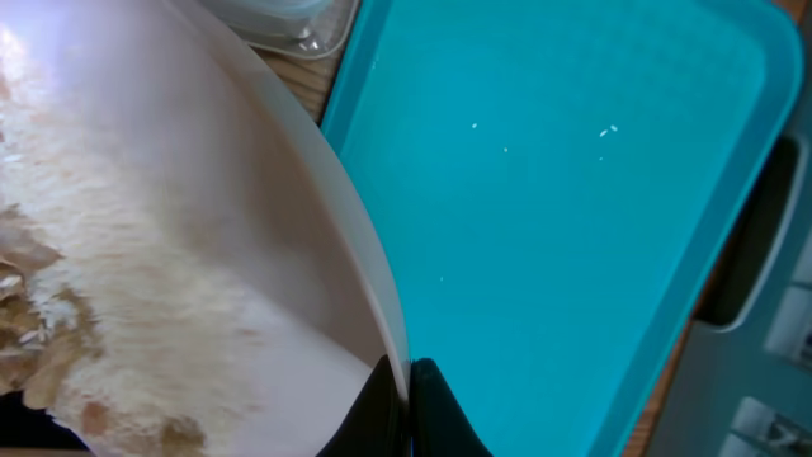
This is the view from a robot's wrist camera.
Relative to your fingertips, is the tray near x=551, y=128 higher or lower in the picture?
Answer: Higher.
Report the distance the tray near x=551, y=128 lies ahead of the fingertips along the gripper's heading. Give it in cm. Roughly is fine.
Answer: 20cm.
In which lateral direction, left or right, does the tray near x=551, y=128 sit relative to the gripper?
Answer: Right.
